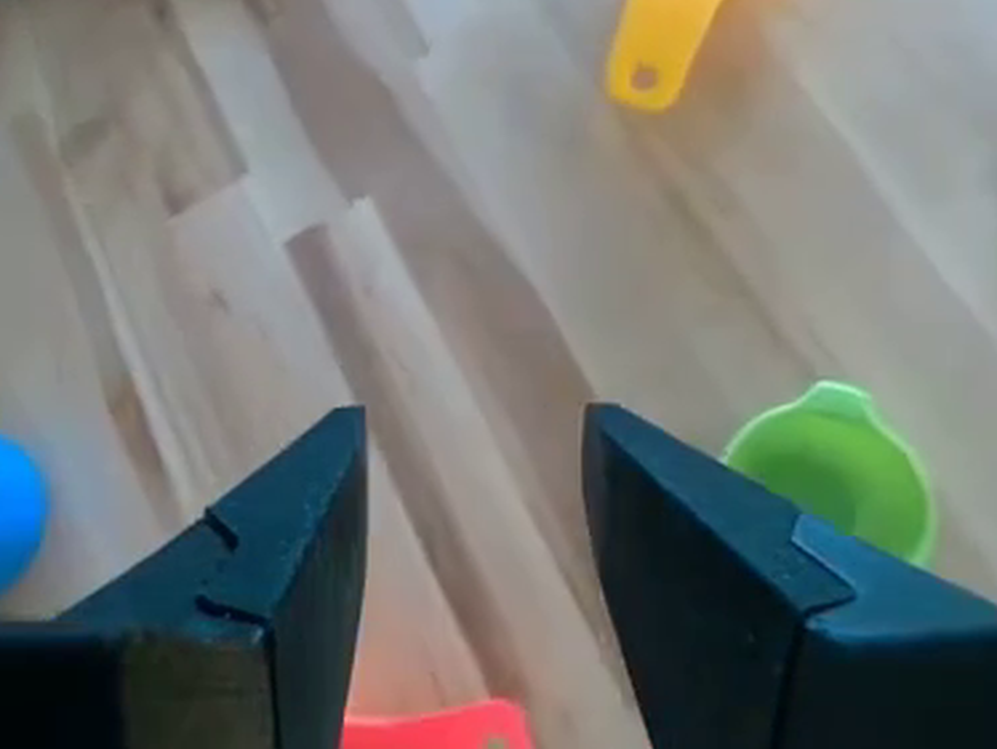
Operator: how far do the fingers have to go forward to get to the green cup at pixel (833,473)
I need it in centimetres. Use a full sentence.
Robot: The axial distance from the jaws to the green cup at pixel (833,473) is 16.1 cm.
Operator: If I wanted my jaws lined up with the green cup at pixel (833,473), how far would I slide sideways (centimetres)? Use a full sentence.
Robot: The off-center distance of the green cup at pixel (833,473) from the gripper centerline is 13.7 cm to the right.
